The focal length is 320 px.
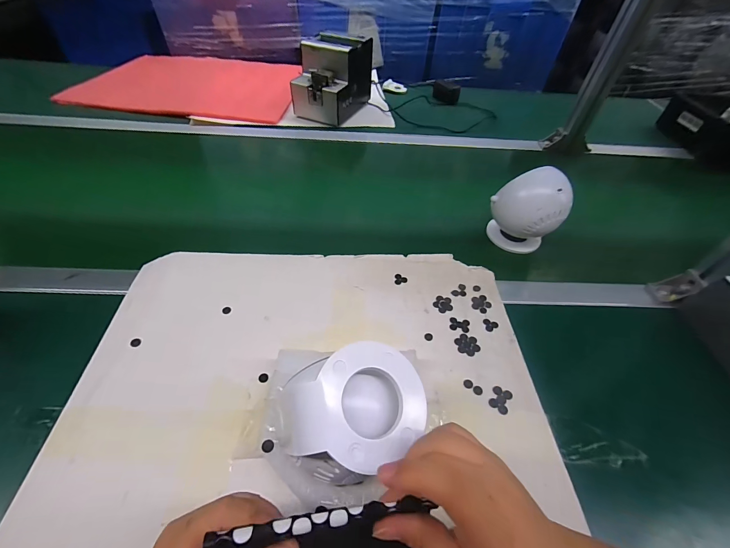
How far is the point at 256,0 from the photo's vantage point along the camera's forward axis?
35.85 inches

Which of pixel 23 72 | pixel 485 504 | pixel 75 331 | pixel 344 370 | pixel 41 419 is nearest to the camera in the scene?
pixel 485 504

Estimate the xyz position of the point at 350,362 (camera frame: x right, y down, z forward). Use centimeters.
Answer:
(-1.0, 6.4, 23.1)

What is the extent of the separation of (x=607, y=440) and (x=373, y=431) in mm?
277

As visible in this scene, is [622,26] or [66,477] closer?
[66,477]

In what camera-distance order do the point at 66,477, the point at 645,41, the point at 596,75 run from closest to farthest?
1. the point at 66,477
2. the point at 596,75
3. the point at 645,41

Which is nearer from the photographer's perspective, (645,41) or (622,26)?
(622,26)

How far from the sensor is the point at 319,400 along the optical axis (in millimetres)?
214

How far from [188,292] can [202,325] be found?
0.056 meters

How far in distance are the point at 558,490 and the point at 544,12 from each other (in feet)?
3.883

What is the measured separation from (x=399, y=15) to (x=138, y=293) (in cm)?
102.8

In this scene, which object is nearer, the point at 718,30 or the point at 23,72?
the point at 23,72

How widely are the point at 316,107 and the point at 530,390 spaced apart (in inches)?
28.12

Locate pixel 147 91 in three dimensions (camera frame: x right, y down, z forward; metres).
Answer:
(-0.563, -0.472, 0.829)

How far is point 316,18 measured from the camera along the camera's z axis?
957mm

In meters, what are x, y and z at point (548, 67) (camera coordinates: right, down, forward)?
(0.594, -0.668, 1.038)

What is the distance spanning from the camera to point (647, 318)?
0.403 m

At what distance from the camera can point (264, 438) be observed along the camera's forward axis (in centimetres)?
28.0

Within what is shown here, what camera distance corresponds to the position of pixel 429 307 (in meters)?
0.429

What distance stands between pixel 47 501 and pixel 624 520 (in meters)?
0.518

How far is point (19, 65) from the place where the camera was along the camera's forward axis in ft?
2.978

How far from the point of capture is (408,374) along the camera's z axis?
9.60 inches

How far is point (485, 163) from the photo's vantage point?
1241mm
